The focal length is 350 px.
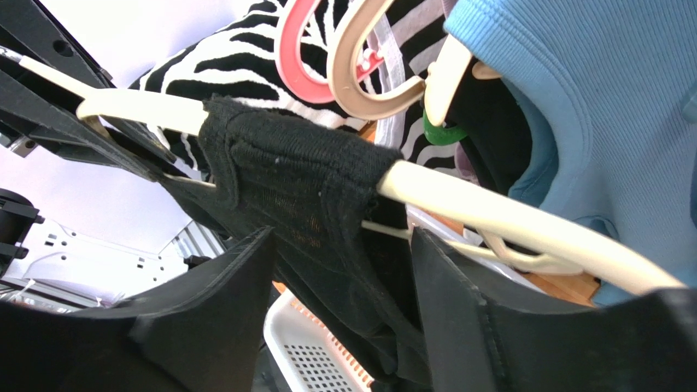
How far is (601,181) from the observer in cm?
23.7

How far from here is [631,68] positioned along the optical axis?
16.7cm

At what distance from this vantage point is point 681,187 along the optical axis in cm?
22.9

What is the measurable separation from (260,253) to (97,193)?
758 millimetres

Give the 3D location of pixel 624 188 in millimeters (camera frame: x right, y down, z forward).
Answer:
(183, -5, 234)

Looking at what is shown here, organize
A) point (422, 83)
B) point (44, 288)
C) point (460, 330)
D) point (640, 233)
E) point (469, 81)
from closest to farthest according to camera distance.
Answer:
point (460, 330)
point (469, 81)
point (422, 83)
point (640, 233)
point (44, 288)

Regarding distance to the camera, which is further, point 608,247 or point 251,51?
point 251,51

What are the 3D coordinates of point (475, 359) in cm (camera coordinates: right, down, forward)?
(2.6, 3.3, 7.2)

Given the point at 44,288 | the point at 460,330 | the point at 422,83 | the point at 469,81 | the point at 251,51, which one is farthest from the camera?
the point at 44,288

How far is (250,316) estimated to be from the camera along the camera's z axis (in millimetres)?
105

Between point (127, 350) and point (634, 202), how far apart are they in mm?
300

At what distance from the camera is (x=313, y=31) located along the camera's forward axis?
64.0cm

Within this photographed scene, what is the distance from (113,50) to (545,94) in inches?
27.91

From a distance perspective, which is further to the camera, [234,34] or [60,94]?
[234,34]

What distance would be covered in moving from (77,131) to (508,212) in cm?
22.7

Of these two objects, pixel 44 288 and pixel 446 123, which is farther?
pixel 44 288

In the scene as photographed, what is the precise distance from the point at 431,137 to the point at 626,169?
0.12 metres

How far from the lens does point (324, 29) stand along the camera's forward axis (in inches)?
25.32

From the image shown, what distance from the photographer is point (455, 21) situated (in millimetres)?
151

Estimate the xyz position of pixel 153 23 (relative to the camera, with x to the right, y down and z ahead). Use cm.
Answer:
(-35.6, -31.6, 63.2)

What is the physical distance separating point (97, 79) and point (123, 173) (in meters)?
0.60

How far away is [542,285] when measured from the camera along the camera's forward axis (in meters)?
0.45

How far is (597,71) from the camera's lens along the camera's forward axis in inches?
6.61
